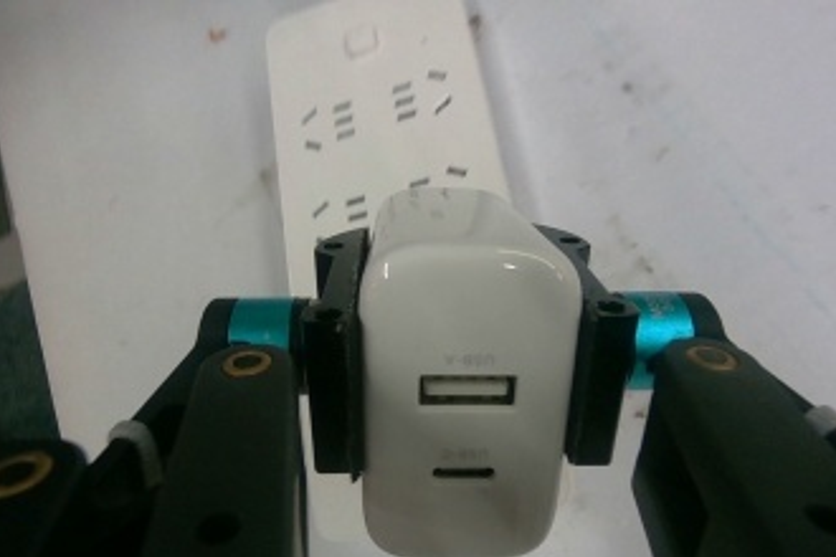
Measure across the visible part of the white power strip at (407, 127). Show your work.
Physical span ≈ 8.7 cm
Endpoints: (276, 159), (488, 109)
Span in pixels = sqrt((488 - 276)^2 + (159 - 109)^2) = 218 px
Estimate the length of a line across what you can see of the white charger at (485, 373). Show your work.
Physical span ≈ 3.3 cm
Endpoints: (366, 373), (571, 373)
Span in pixels = 571 - 366 = 205 px
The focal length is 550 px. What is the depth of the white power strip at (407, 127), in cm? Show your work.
Distance = focal length * physical span / span in pixels = 550 * 8.7 / 218 = 21.9 cm
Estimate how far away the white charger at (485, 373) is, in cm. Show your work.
Distance = focal length * physical span / span in pixels = 550 * 3.3 / 205 = 8.9 cm
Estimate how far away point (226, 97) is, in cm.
27.7
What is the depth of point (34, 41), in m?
0.331
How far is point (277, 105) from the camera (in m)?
0.230
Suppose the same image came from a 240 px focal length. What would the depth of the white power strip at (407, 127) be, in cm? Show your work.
Distance = focal length * physical span / span in pixels = 240 * 8.7 / 218 = 9.6 cm
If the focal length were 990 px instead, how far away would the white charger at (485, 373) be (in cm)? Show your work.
Distance = focal length * physical span / span in pixels = 990 * 3.3 / 205 = 15.9 cm
